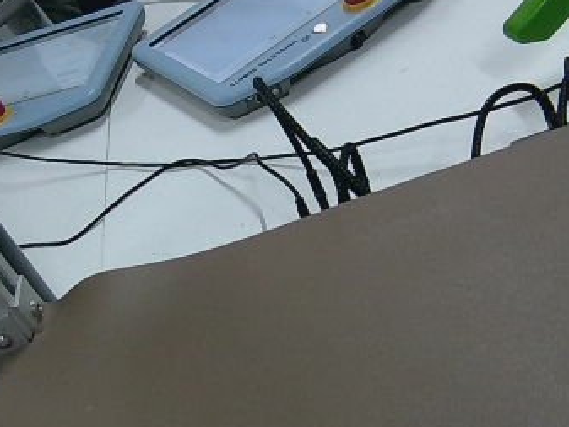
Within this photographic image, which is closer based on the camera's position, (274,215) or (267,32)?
(274,215)

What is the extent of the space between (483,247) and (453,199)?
0.130 feet

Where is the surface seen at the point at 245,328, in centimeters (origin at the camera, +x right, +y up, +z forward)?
(-1.9, -5.7, 38.4)

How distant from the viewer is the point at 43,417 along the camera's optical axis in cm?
38.0

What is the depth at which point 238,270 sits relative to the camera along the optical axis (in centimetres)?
41.7

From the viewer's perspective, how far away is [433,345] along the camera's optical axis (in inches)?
13.44

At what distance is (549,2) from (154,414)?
41.7cm

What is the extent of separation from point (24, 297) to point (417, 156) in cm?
32.7

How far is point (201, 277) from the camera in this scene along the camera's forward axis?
422 millimetres

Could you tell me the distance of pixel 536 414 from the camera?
30.2 cm

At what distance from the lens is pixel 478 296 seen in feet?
1.162

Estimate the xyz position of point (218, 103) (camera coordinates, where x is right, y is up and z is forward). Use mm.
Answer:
(-61, 100, 716)

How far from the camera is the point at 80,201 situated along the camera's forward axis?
72.2 cm

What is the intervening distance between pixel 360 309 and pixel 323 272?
0.034m

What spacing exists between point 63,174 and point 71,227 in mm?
93

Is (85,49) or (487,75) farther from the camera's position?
(85,49)

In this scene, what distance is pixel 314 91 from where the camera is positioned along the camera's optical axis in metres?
0.726

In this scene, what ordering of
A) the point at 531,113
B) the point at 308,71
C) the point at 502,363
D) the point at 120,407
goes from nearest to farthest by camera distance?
the point at 502,363
the point at 120,407
the point at 531,113
the point at 308,71

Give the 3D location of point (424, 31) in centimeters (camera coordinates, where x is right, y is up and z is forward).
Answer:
(13.0, 16.9, 74.3)

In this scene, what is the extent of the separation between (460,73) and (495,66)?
0.029 metres

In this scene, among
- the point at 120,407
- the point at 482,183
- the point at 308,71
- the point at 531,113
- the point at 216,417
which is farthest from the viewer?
the point at 308,71

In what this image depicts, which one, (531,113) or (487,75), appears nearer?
(531,113)

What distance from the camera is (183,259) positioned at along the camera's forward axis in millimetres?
437
